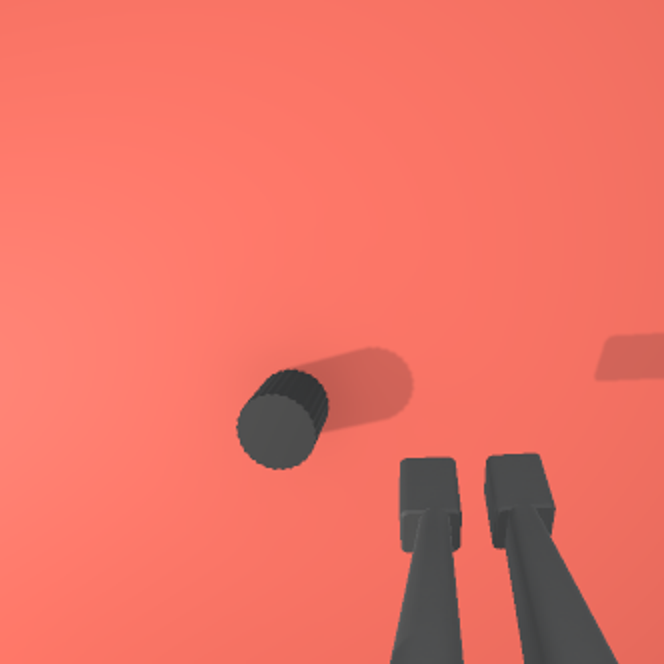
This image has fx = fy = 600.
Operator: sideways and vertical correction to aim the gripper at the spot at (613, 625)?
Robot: 50 millimetres right and 79 millimetres down should do it.
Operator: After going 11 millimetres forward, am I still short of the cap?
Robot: yes
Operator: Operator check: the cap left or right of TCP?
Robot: My answer: left.
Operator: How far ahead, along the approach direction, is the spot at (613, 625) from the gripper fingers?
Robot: The spot at (613, 625) is 20 millimetres ahead.
